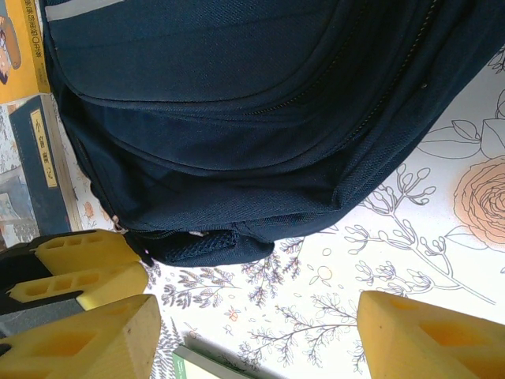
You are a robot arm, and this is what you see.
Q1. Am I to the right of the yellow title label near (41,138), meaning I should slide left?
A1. Yes.

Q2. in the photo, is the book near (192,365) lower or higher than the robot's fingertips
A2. Lower.

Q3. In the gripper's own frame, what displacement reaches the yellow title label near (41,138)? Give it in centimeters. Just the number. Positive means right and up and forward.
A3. -25.7, -2.9, 29.2

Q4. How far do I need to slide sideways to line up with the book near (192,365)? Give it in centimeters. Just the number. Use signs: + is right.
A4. -5.3

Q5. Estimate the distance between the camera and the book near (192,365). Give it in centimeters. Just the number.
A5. 25.7

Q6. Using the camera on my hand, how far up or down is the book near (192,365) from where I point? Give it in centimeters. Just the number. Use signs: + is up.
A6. -17.1

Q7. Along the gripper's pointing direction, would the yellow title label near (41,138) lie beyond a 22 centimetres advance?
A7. Yes.

